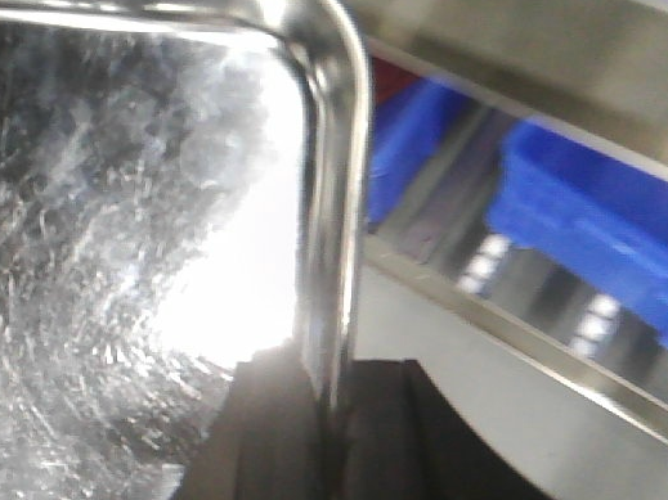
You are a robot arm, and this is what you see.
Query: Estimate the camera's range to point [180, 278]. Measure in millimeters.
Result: approximately 146 mm
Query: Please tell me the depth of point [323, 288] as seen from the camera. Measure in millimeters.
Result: approximately 143 mm
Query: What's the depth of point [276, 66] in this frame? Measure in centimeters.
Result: approximately 14.7 cm
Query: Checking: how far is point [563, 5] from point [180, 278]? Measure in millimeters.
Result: approximately 215 mm
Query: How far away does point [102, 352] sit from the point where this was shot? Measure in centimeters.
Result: approximately 14.5 cm
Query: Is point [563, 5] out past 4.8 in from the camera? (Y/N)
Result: Y
